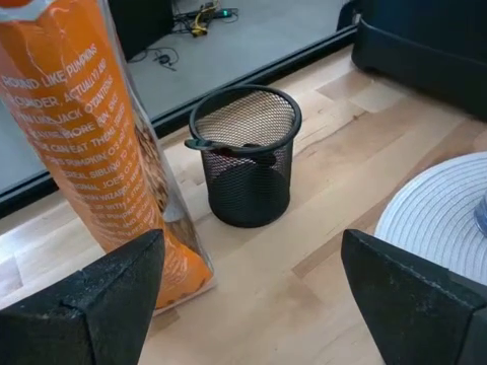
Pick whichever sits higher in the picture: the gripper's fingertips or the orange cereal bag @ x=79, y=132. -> The orange cereal bag @ x=79, y=132.
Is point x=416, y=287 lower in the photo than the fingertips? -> Yes.
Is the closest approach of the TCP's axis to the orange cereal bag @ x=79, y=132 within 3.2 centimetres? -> No.
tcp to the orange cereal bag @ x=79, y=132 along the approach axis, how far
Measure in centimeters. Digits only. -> 0.6
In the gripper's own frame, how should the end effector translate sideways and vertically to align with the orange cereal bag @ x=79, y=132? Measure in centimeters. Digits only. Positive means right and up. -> [-5.6, 3.6]
